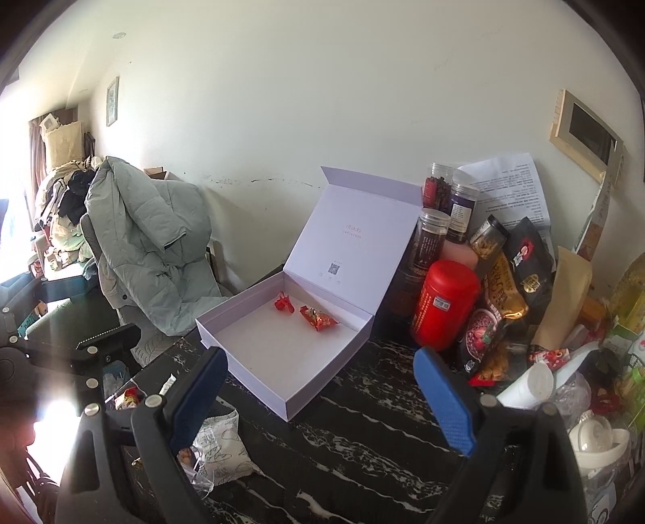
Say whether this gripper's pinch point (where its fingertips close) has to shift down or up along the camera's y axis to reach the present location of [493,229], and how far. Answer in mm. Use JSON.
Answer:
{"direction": "up", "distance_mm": 133}

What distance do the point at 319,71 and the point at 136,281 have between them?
2.670 ft

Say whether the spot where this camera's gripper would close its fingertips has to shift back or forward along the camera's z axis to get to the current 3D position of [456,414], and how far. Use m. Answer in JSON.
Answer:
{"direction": "back", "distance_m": 0.062}

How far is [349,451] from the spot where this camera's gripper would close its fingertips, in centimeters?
24.5

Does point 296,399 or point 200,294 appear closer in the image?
point 296,399

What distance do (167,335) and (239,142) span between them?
2.267 feet

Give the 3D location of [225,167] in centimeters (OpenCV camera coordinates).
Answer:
(-34.3, -40.4, 78.5)

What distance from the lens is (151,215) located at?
683 mm

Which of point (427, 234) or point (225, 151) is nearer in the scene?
point (427, 234)

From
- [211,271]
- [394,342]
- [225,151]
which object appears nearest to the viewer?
[394,342]

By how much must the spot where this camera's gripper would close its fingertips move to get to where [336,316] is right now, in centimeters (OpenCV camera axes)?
(3.0, 3.7, 35.6)

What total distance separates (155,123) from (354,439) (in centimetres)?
147.9

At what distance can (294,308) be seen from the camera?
51.1 cm

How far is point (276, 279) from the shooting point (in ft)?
1.719

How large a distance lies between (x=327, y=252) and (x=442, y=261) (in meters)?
0.223

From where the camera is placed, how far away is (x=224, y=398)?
32.9 centimetres

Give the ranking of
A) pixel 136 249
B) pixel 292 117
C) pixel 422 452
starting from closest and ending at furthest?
pixel 422 452, pixel 292 117, pixel 136 249

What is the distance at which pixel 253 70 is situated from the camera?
1.809 feet

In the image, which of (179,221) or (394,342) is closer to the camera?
(394,342)

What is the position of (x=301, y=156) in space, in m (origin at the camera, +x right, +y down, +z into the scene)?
(-0.053, -0.343, 0.634)

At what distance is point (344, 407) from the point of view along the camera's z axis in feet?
1.098

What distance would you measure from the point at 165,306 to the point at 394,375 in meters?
0.742

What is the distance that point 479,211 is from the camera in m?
0.439

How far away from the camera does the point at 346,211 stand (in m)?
0.501

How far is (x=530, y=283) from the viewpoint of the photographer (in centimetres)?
26.0

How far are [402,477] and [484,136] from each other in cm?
63.8

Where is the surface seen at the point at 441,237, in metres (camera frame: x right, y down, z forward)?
(0.220, -0.075, 0.406)
